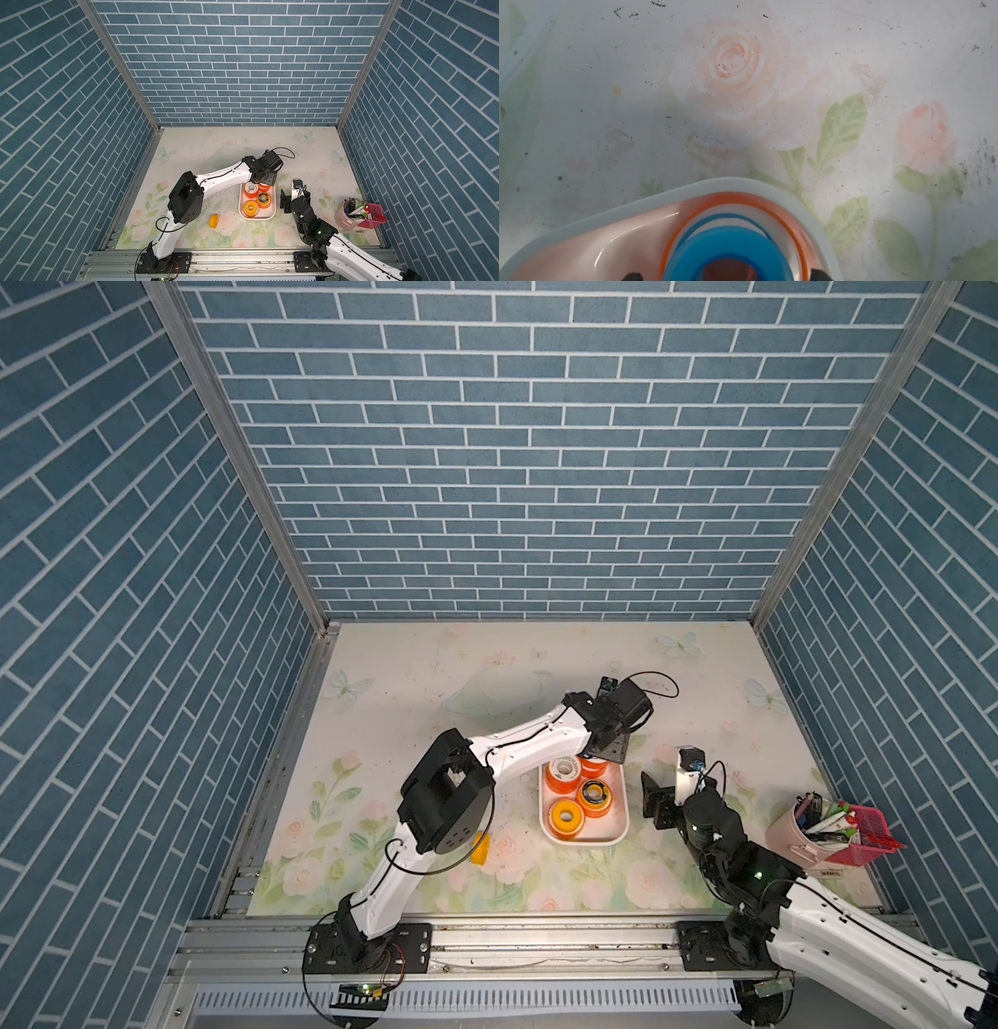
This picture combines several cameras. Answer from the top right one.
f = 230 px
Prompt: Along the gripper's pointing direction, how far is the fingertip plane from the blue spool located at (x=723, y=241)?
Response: The blue spool located at (x=723, y=241) is 9 millimeters ahead.

